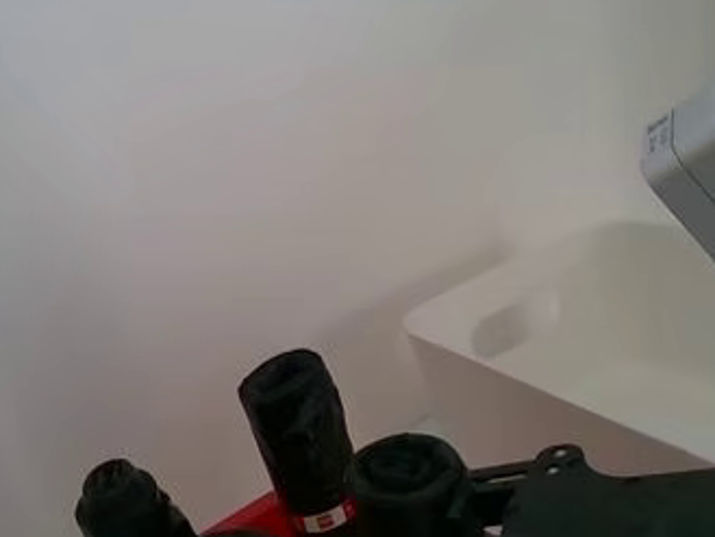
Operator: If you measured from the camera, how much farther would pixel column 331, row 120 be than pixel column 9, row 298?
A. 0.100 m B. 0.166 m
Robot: A.
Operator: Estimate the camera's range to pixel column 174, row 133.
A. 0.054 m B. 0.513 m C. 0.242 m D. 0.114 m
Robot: B.
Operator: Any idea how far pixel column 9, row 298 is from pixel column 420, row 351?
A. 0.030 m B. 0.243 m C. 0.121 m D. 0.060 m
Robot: B.
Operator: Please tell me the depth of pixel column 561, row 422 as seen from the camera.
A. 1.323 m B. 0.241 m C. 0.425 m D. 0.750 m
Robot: C.
